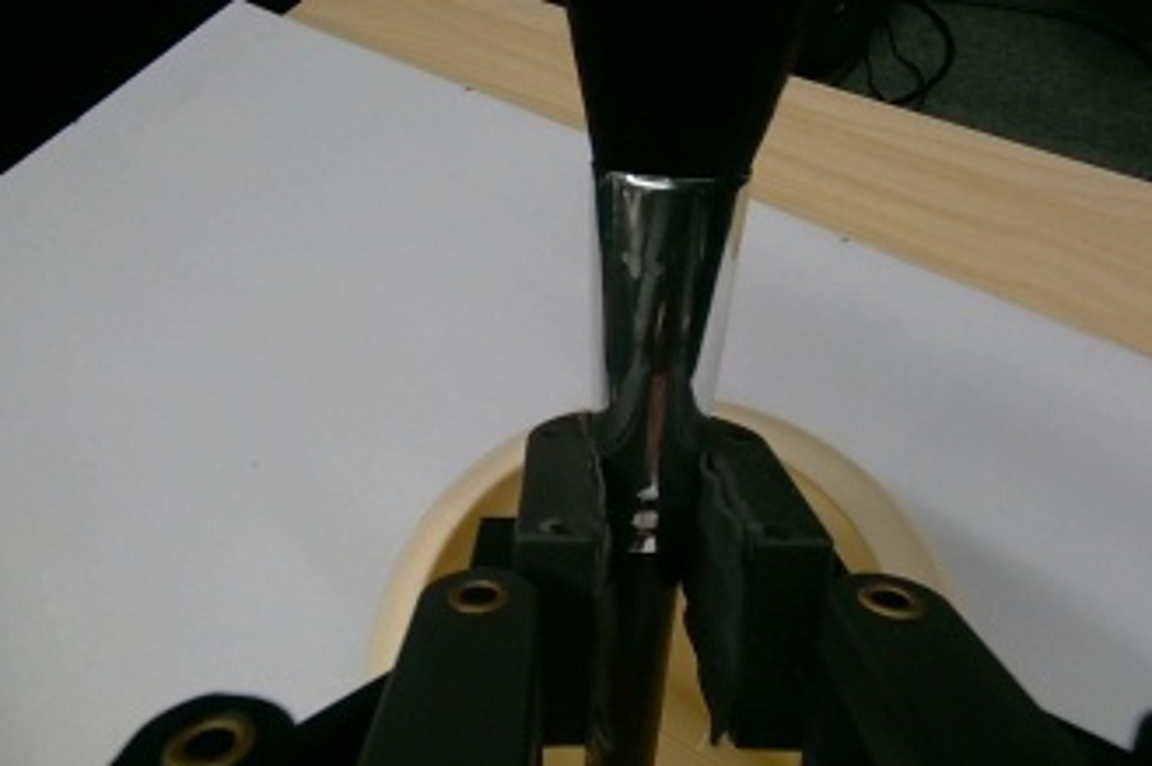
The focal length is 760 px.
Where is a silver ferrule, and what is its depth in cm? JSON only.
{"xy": [670, 218], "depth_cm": 7.7}
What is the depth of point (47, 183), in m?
0.40
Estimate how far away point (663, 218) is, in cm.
7.7
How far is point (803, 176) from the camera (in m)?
0.33
